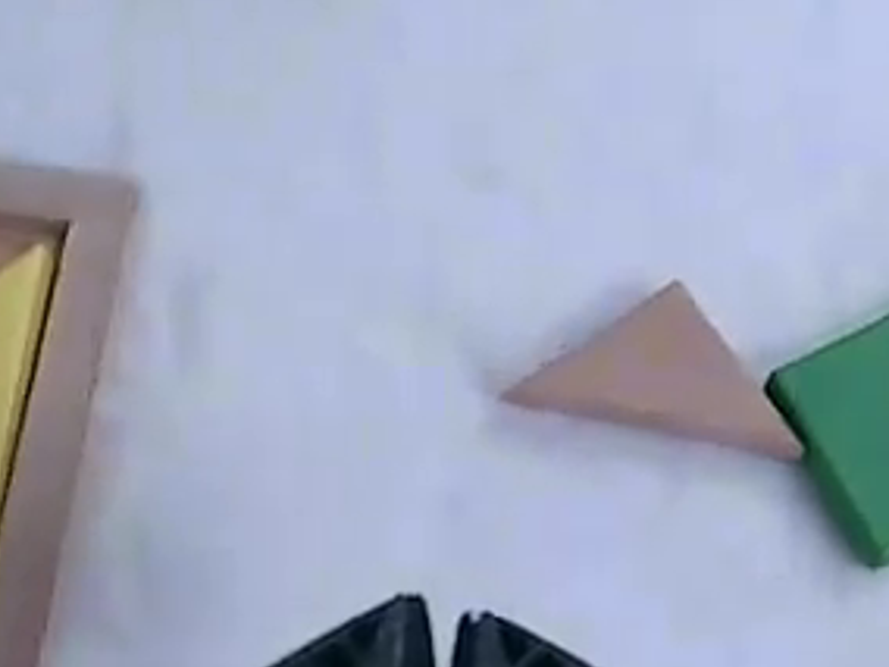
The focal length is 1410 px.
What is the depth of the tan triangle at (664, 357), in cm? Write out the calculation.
Real span ≈ 2.4 cm
Edges: (649, 431), (679, 284)
Span in pixels = sqrt((679 - 649)^2 + (431 - 284)^2) = 150 px
Distance from the camera = focal length * real span / span in pixels = 1410 * 2.4 / 150 = 22.6 cm
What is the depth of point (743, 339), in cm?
23.1
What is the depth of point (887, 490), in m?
0.219
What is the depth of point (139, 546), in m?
0.221
